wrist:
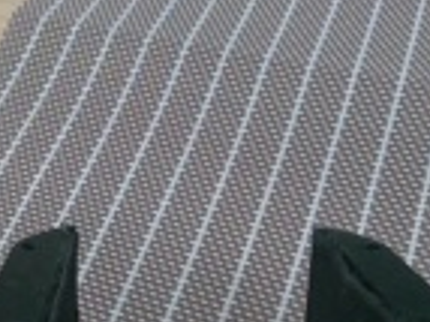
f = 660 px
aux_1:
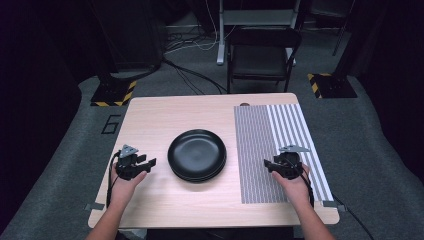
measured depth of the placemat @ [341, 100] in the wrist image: 195 mm
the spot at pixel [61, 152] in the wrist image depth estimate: 191 mm
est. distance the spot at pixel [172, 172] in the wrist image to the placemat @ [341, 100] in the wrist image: 52 mm
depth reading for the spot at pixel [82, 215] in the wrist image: 177 mm
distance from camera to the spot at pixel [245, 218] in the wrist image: 174 mm
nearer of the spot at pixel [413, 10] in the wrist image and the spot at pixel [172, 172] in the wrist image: The spot at pixel [172, 172] in the wrist image
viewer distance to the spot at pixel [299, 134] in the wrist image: 190 mm
